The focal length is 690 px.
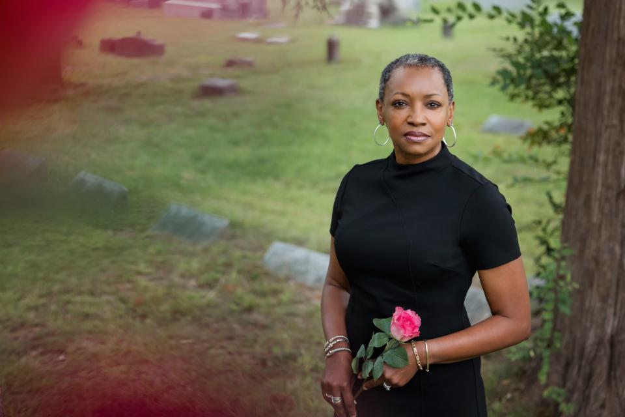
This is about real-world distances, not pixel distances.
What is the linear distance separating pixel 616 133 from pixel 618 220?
1.31 ft

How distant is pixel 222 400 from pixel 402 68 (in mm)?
2799

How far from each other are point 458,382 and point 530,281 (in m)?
3.61

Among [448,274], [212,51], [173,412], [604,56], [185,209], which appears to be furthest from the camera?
[212,51]

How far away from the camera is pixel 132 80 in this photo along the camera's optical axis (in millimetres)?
6883

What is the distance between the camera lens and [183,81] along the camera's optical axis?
28.5 feet

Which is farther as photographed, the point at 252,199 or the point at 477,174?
the point at 252,199

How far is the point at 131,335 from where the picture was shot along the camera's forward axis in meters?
4.64

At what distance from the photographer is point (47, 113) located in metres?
4.89

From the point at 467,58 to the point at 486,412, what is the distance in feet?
36.7

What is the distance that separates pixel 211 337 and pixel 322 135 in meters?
5.25

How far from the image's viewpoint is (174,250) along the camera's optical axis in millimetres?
5898

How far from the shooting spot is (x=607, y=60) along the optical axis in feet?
10.4

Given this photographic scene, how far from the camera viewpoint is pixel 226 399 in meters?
4.06

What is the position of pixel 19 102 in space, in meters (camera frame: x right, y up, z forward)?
(-1.88, 0.68, 4.45)

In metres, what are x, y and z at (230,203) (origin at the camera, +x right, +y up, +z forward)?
(-0.86, 0.05, 7.25)

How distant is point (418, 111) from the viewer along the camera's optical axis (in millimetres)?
1775

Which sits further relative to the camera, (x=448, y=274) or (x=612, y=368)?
(x=612, y=368)

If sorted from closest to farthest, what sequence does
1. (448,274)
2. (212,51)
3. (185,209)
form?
(448,274)
(185,209)
(212,51)

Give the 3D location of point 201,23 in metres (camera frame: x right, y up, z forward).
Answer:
(-1.06, 1.76, 6.58)

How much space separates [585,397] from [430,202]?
207cm

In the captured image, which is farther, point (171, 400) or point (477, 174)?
point (171, 400)

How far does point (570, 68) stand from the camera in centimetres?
402
